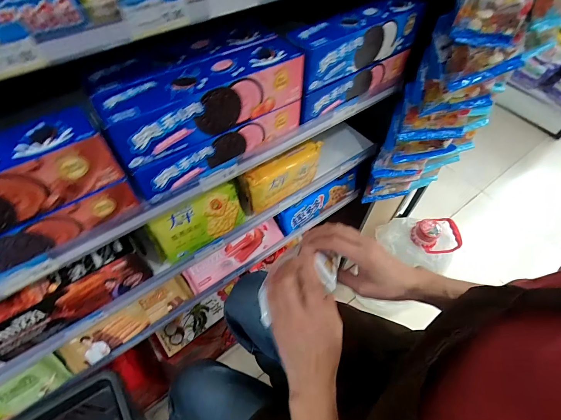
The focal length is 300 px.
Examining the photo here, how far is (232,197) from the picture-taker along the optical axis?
44.6cm

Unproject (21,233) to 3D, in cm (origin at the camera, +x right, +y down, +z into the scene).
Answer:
(-22.3, 2.0, 25.9)

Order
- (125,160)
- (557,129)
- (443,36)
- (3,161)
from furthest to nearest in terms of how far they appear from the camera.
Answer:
(557,129) > (443,36) > (125,160) > (3,161)

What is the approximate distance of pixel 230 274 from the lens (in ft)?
1.99

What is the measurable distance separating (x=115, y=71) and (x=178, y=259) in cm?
26.1

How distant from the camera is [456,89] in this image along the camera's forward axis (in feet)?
1.47

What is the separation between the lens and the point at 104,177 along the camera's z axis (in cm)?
27.4

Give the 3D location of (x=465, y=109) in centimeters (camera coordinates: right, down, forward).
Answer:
(30.0, -16.4, 48.9)

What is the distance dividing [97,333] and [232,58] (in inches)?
18.79

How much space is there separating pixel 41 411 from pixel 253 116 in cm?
55.1

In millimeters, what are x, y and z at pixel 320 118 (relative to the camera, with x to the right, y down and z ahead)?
(54, -127, 415)

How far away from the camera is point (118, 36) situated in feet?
0.74

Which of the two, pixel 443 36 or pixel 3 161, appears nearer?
pixel 3 161

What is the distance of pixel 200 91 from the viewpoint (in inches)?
10.96

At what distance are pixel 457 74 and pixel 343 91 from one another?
169mm

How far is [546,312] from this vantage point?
0.22 meters

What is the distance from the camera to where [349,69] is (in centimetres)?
38.5

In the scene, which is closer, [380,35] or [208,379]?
[380,35]

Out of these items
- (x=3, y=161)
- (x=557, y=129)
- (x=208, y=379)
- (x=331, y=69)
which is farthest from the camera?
(x=557, y=129)

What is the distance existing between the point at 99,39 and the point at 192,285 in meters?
0.44

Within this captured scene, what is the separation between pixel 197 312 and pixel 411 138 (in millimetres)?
576

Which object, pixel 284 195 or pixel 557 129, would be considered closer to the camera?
pixel 284 195

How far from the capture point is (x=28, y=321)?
1.139ft
